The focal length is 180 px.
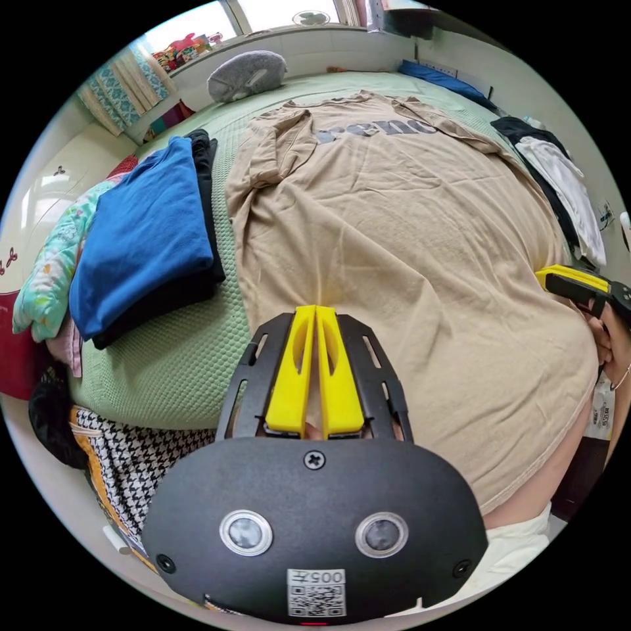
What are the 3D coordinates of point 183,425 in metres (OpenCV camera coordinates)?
(-0.222, 0.173, 0.220)

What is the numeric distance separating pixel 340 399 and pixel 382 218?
196mm

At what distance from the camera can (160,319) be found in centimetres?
20.6

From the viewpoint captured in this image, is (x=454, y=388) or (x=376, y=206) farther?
(x=376, y=206)

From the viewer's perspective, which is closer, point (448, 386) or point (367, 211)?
point (448, 386)

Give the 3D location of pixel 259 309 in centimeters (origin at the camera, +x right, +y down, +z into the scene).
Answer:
(-6.4, -1.0, 19.2)

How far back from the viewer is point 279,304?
0.619ft

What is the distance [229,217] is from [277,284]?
0.129 metres

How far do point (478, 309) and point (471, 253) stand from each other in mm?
65

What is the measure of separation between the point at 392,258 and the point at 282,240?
0.403ft

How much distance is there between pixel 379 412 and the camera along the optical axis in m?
0.066

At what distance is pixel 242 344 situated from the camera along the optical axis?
19.3cm

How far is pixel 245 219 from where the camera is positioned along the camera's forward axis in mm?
208

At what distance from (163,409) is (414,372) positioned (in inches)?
13.22

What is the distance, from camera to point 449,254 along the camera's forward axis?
0.535 ft

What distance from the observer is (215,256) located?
0.192 meters

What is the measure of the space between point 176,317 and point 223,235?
0.415ft

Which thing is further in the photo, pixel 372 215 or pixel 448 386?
pixel 372 215

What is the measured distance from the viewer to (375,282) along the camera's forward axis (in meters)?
0.174

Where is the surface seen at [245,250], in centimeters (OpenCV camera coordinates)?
(-9.1, -8.4, 20.8)

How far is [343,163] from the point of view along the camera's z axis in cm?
21.0
